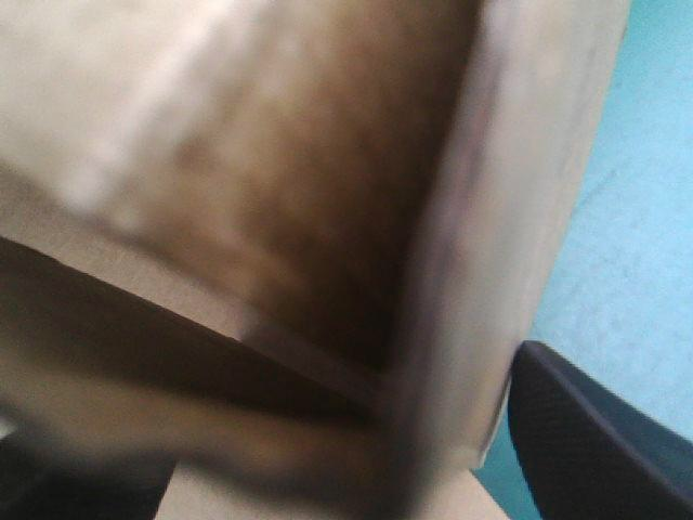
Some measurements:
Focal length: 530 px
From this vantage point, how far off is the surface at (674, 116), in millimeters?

202 mm

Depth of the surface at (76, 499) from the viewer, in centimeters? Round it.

7 cm

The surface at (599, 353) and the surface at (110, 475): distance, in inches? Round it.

6 in

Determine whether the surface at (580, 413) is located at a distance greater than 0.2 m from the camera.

no

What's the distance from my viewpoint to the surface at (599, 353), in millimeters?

180 mm

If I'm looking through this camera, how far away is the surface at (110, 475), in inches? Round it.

3 in

